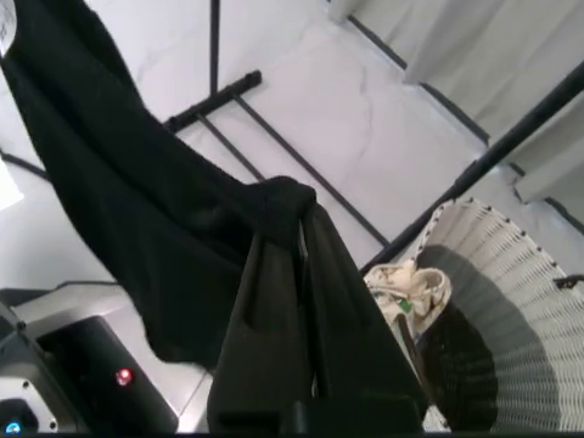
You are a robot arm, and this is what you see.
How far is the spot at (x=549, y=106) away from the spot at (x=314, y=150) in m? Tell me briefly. Measured point to point, the spot at (x=549, y=106) and the spot at (x=314, y=150) are 0.78 meters apart.
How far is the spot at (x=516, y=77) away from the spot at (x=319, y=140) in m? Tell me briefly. Measured point to point, the spot at (x=516, y=77) and the spot at (x=319, y=140) are 0.62 meters apart.
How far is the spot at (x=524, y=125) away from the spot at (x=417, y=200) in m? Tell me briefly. Measured point to point, the spot at (x=524, y=125) and the spot at (x=417, y=200) are 0.69 meters apart.
